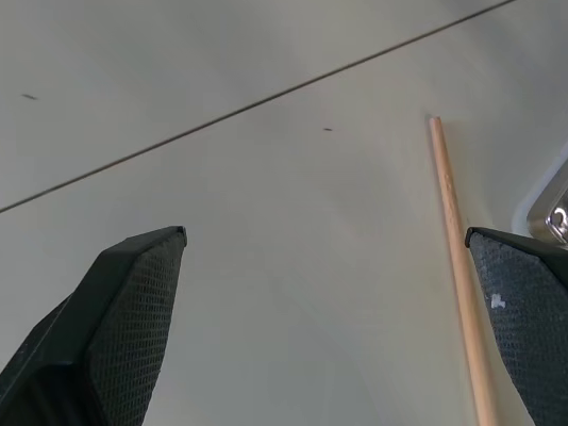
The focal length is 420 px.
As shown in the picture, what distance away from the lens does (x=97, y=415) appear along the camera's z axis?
6.1 centimetres

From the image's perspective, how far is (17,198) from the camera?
0.14 metres

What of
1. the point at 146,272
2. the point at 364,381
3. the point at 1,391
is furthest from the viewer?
the point at 364,381

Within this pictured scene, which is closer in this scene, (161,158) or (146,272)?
(146,272)

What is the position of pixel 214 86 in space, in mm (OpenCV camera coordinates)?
(-27, -48, 161)

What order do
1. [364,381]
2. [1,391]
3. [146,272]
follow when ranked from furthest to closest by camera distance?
[364,381], [146,272], [1,391]

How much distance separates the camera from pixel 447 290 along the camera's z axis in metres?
0.16

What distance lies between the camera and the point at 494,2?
0.625 feet

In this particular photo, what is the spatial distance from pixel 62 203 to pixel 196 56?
0.07 m

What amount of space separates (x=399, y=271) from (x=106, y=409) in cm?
12.1

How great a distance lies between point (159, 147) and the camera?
15.2 cm

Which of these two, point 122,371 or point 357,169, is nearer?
point 122,371

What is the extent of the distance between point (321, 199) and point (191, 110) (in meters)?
0.06

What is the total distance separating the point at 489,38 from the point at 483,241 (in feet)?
0.44

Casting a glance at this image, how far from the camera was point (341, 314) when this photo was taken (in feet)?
0.50

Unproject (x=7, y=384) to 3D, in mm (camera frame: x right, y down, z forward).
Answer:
(-37, 23, 57)

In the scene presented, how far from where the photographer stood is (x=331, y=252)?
0.517 feet

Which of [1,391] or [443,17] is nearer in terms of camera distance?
[1,391]

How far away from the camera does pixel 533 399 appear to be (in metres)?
0.08

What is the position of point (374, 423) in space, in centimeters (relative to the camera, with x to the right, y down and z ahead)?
(3.2, 7.4, 14.8)

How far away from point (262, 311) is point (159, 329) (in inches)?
2.53

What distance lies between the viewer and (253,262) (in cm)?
14.9

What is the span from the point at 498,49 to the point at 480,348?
130 mm
